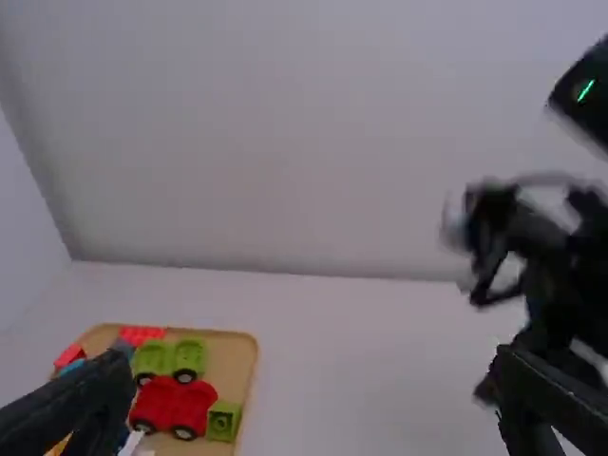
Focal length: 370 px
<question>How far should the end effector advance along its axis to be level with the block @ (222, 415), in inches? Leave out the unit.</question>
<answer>8.6</answer>
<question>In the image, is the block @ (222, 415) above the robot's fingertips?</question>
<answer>no</answer>
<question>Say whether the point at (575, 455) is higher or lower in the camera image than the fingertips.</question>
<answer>lower</answer>
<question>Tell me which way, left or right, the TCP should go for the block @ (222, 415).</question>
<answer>left</answer>
